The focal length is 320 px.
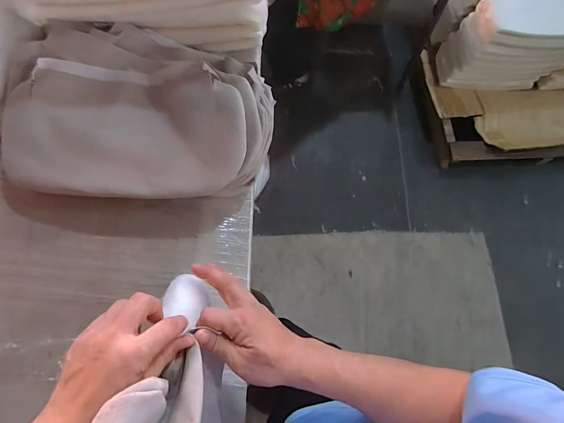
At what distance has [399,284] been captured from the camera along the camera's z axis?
4.462 feet

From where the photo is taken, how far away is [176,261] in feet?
2.034

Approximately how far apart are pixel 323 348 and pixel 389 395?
83 millimetres

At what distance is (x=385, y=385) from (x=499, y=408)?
112 millimetres

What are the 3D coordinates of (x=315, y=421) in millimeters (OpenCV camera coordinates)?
(44, 275, 443)

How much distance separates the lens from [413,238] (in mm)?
1408

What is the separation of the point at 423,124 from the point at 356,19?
612 mm

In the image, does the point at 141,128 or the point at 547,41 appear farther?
the point at 547,41

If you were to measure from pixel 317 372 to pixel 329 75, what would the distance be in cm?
145.0

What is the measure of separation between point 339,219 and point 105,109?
103.5 cm

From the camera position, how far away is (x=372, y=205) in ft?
4.749

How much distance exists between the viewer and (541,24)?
113.4 centimetres

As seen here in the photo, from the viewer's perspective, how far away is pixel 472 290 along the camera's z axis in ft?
4.411

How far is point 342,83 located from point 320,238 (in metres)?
0.777

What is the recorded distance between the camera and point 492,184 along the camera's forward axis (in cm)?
147.2

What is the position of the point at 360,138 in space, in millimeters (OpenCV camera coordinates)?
(389, -362, 1579)

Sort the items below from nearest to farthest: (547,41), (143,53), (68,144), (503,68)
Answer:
(68,144) < (143,53) < (547,41) < (503,68)

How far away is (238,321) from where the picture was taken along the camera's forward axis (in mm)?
381

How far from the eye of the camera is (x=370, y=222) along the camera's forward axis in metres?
1.422

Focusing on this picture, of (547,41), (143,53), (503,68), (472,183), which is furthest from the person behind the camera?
(472,183)

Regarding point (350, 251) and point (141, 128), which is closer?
point (141, 128)

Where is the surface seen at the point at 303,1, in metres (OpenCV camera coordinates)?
(0.074, -0.716, 1.054)

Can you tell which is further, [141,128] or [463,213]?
[463,213]
